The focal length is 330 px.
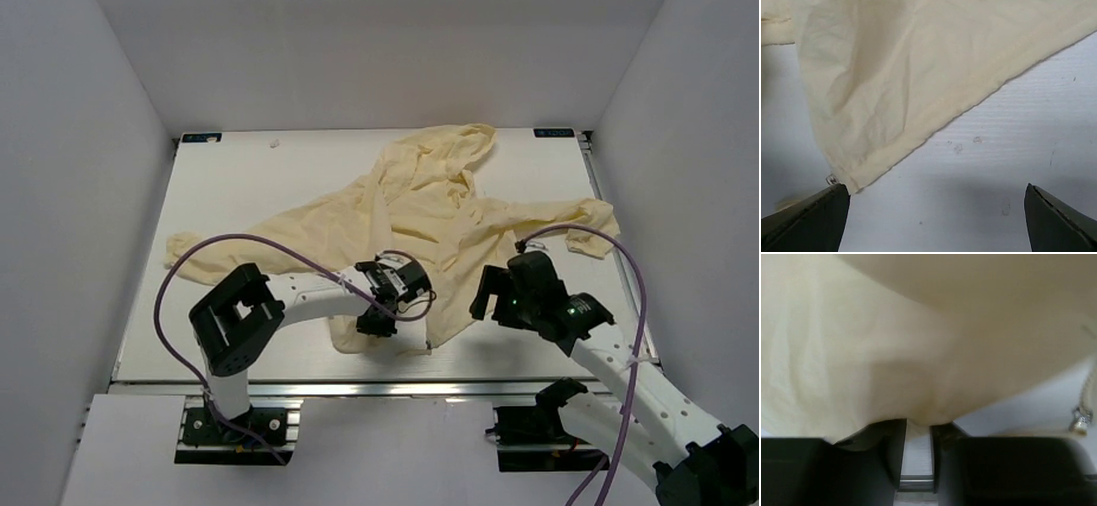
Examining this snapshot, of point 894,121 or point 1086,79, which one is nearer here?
point 1086,79

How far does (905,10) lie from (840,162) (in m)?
0.124

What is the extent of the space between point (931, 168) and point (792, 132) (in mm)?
121

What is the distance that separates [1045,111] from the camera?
8.06 inches

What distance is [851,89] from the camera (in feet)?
0.773

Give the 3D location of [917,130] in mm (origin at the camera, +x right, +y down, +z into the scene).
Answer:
(-7, 4, 236)

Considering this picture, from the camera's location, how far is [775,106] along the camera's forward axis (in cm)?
27.5

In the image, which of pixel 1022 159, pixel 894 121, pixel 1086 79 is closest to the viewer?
pixel 1086 79

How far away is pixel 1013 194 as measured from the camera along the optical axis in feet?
0.728

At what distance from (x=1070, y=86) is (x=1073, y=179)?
59 millimetres

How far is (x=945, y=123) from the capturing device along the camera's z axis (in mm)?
229

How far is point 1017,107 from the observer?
0.210m

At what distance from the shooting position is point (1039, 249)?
4.80 inches

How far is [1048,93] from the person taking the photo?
7.96 inches

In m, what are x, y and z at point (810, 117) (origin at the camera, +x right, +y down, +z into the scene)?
(-0.088, -0.006, 0.255)

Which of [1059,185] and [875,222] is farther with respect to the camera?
[875,222]

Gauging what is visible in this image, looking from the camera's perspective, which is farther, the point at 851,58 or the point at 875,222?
the point at 875,222

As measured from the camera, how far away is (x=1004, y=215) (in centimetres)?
22.7

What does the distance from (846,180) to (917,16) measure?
0.447 ft

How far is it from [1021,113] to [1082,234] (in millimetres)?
131

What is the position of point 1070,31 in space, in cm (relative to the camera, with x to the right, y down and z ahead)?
(8.2, -5.4, 19.1)

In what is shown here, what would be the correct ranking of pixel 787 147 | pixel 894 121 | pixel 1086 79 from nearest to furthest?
pixel 1086 79
pixel 894 121
pixel 787 147

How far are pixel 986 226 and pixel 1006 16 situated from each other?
0.142 metres
